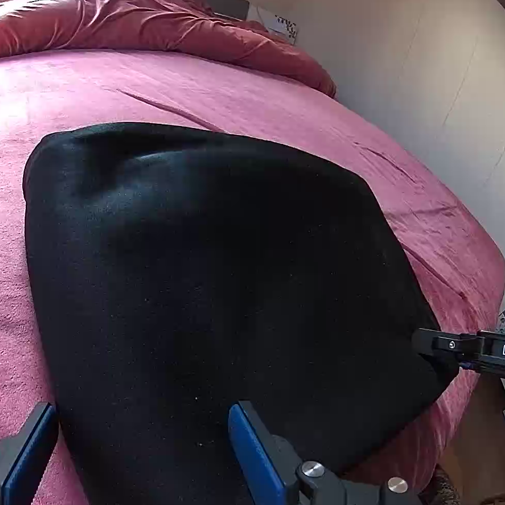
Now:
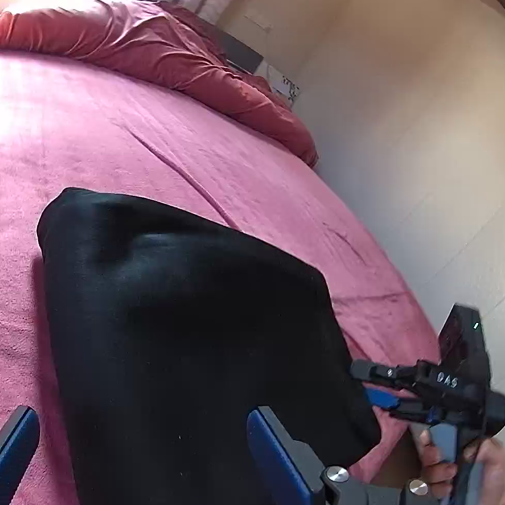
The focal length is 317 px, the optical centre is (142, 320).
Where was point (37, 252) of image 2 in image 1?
[25, 215]
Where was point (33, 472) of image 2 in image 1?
hidden
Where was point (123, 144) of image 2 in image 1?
[116, 103]
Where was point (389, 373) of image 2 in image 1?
moved
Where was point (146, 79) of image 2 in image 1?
[136, 48]
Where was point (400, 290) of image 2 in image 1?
[453, 204]
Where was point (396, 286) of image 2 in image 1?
[447, 200]
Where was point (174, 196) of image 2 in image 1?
hidden
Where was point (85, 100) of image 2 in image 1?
[72, 77]
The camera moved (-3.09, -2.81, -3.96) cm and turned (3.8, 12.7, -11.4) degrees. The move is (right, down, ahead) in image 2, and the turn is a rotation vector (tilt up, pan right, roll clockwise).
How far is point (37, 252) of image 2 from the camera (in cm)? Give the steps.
Same point in image 1: (25, 215)
Lens distortion: too large to triangulate
Depth by eye ~ 24.0 cm
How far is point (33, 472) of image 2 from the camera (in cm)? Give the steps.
Same point in image 1: hidden, so can't triangulate
Depth by eye ~ 15.4 cm
